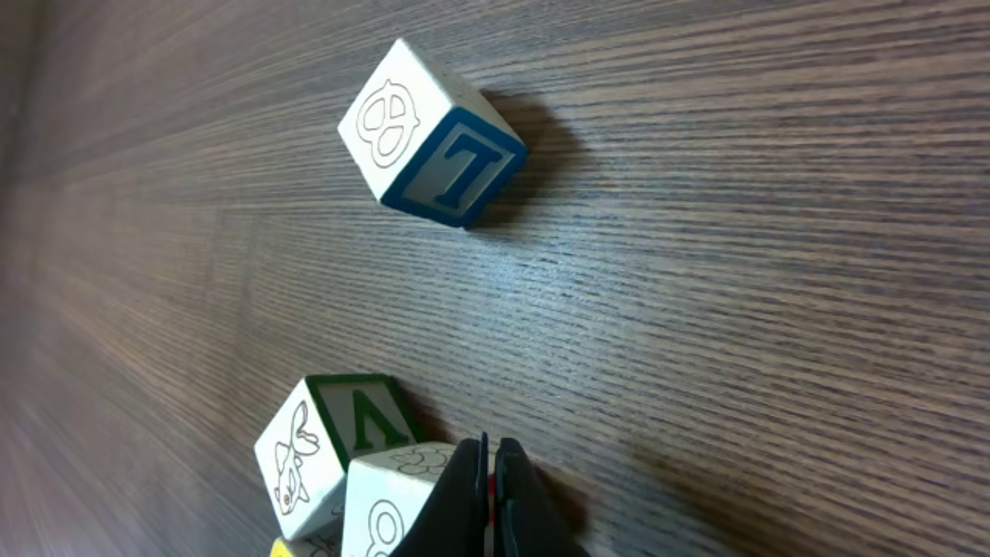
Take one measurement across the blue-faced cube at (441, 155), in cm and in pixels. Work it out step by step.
Physical span ≈ 4.2 cm
Endpoints: (358, 95), (494, 194)
Apparent span = √((494 - 358)² + (194 - 95)²) = 168 px
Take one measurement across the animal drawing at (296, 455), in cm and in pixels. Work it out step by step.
Physical span ≈ 2.4 cm
Endpoints: (294, 507), (298, 408)
Apparent span = √((298 - 294)² + (507 - 408)²) = 99 px
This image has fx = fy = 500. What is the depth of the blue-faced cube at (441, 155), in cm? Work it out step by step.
Distance = focal length × physical span / apparent span = 500 × 4.2 / 168 = 12.5 cm
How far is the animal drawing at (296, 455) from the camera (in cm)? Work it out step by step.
Distance = focal length × physical span / apparent span = 500 × 2.4 / 99 = 12.1 cm
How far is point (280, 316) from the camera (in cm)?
19.2
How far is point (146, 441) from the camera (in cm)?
25.4
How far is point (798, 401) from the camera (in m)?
0.09
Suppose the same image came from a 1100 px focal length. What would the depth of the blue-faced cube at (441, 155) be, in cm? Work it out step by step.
Distance = focal length × physical span / apparent span = 1100 × 4.2 / 168 = 27.5 cm
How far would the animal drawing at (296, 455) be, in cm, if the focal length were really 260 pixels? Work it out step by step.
Distance = focal length × physical span / apparent span = 260 × 2.4 / 99 = 6.3 cm
